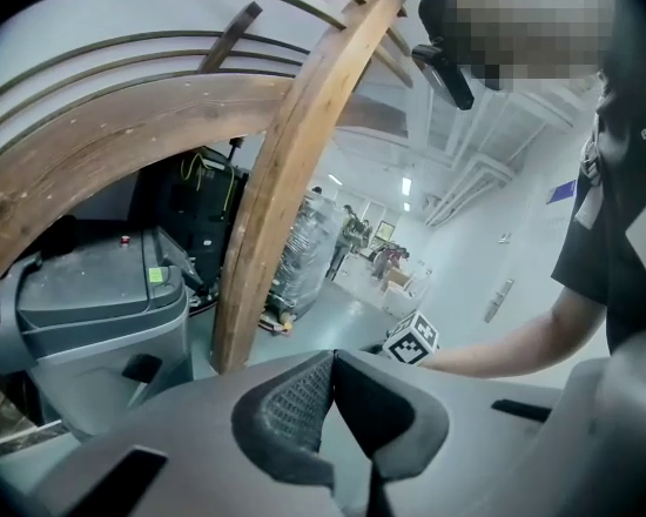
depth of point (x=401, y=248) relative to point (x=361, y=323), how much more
1.41 meters
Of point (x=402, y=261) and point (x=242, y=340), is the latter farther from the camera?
no
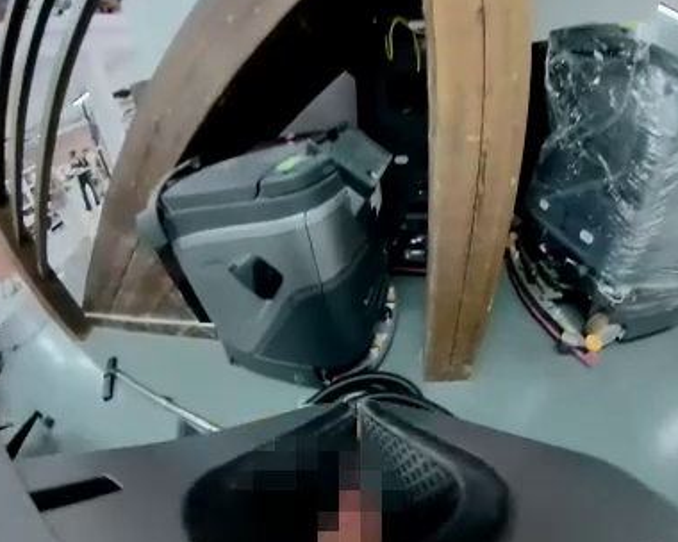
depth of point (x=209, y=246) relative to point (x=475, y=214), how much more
0.14 meters
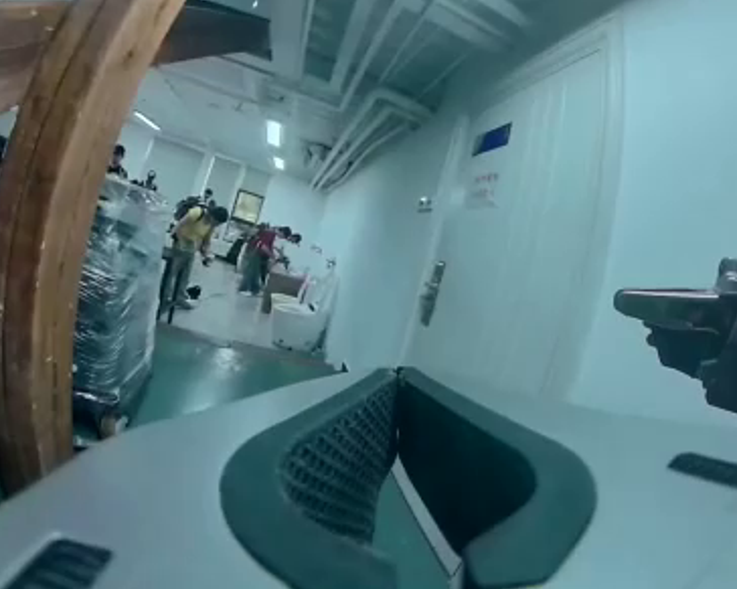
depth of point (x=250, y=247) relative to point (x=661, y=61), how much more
3.15 meters
